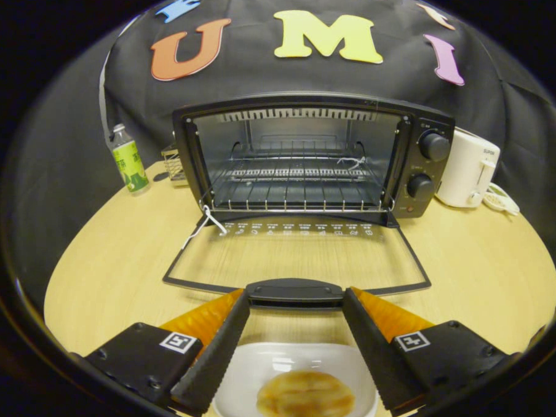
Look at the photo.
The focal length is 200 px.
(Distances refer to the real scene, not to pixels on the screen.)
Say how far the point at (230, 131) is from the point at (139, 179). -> 27.6 centimeters
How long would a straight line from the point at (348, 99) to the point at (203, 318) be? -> 24.0 centimeters
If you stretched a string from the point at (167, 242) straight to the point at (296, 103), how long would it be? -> 27.7 centimeters
